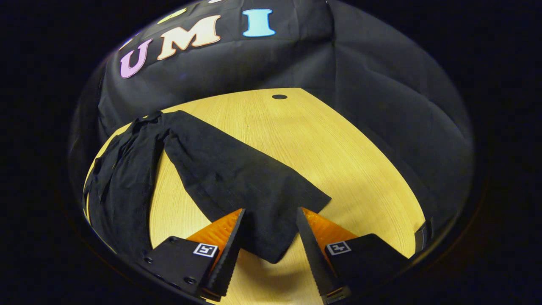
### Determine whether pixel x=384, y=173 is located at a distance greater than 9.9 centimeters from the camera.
Yes.

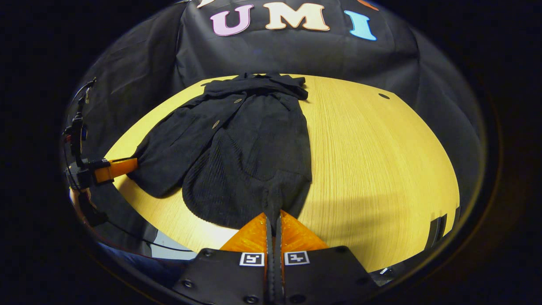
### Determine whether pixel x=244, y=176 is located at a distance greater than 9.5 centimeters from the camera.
Yes.

